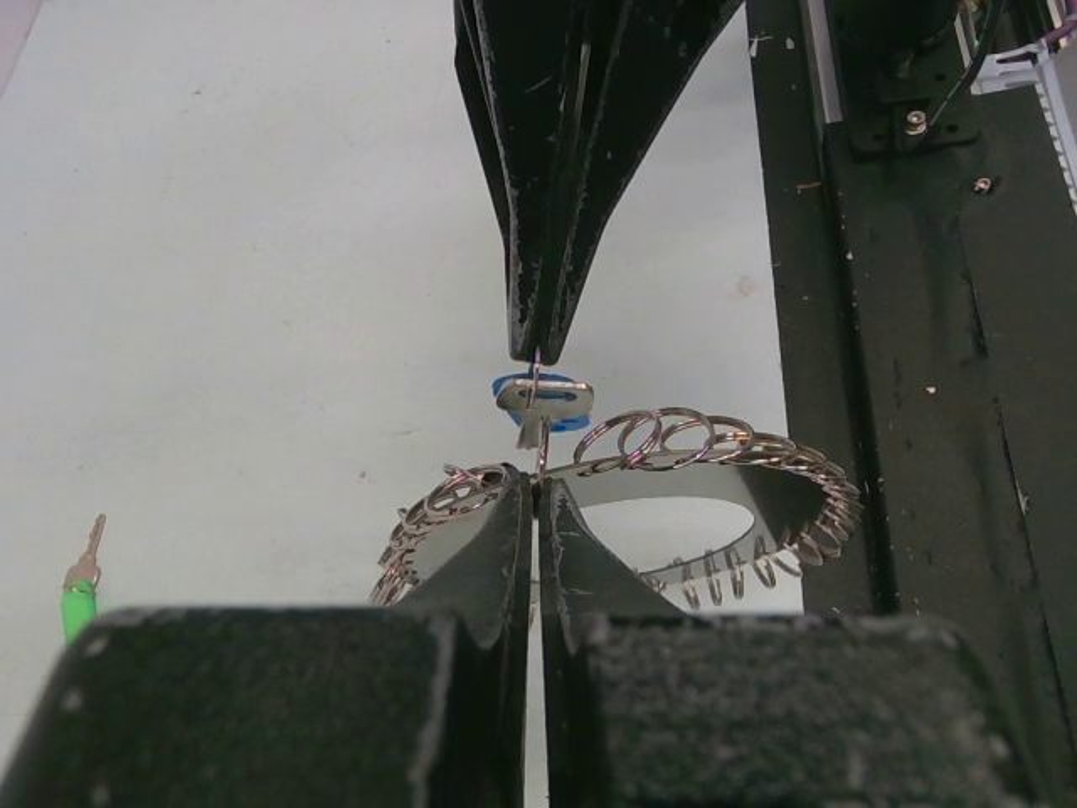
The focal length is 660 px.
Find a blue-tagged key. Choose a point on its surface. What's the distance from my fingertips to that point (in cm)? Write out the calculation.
Where the fingertips would meet: at (535, 487), depth ≈ 14.9 cm
Blue-tagged key: at (556, 399), depth ≈ 17.1 cm
Forward = object depth - fingertip depth = 17.1 - 14.9 = 2.2 cm
Right of the fingertips ≈ 0.5 cm
Down from the fingertips ≈ -2.0 cm
Straight-line distance = sqrt(forward^2 + right^2 + down^2) = sqrt(2.2^2 + 0.5^2 + (-2.0)^2) = 3.0 cm
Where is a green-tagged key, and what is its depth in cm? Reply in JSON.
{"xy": [79, 584], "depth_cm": 41.3}
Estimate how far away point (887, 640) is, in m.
0.034
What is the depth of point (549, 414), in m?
0.172
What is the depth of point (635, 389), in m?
0.381
